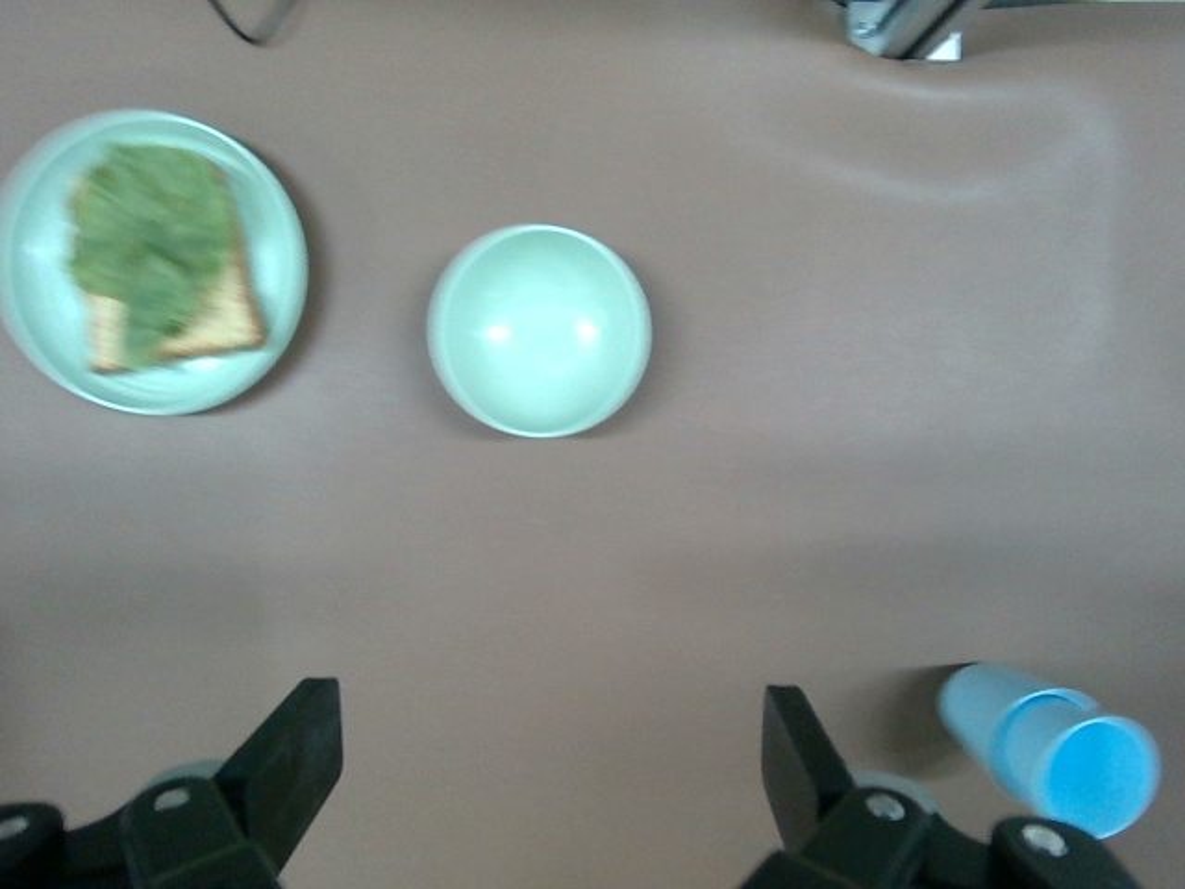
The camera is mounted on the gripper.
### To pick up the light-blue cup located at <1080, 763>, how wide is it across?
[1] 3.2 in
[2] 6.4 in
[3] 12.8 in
1

